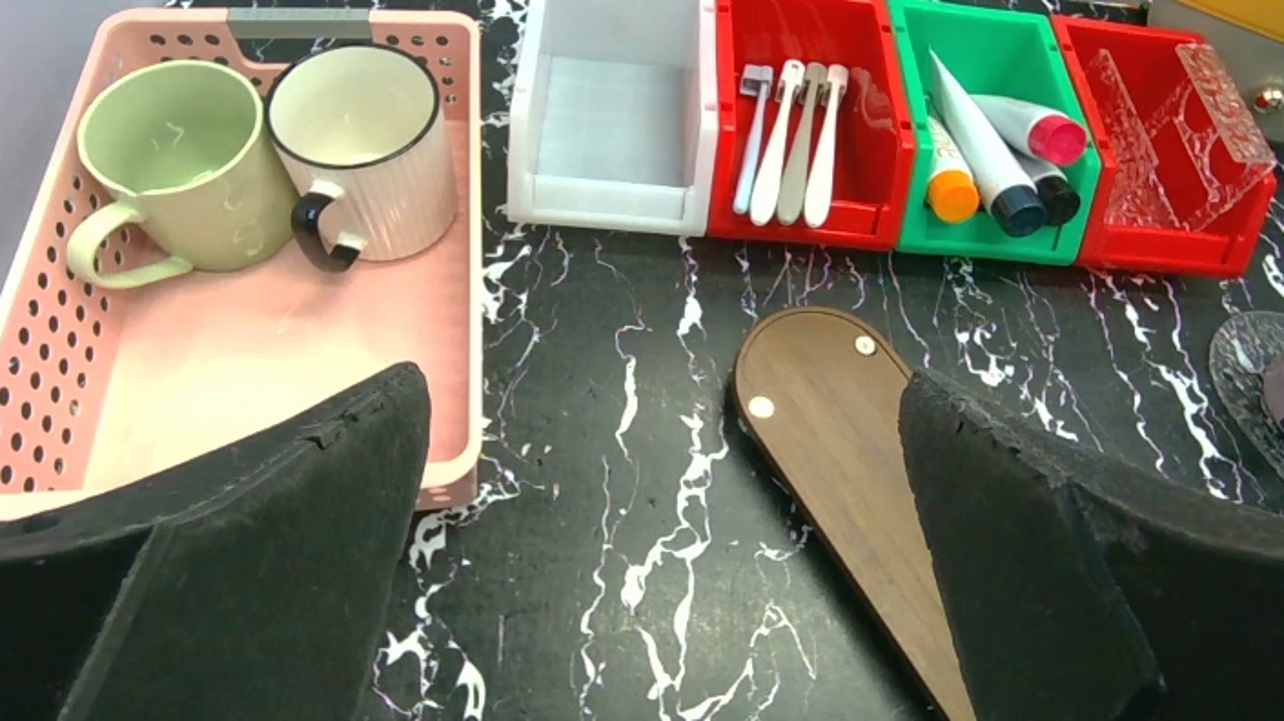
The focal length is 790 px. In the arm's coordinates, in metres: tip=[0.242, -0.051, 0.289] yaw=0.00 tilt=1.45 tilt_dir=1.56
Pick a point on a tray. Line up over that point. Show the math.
Tray: at (124, 375)
Spot straight below the gripper: (599, 635)
Error right in the picture ≈ -0.258 m
Error up in the picture ≈ 0.120 m
Picture right, in the arm's axes = (cos(yaw), sin(yaw)) = (cos(0.00), sin(0.00)) = (1.000, 0.000)
Picture up, in the arm's axes = (-sin(yaw), cos(yaw)) = (0.000, 1.000)
Move = error right · picture right + error up · picture up = -0.258 · (1.000, 0.000) + 0.120 · (0.000, 1.000) = (-0.258, 0.120) m
New position = tip + move = (0.242, -0.051) + (-0.258, 0.120) = (-0.016, 0.069) m
Distance to move = √((-0.258)² + 0.120²) = 0.285 m
Lined up already (within 0.02 m)? 0.285 ≥ 0.02, so no
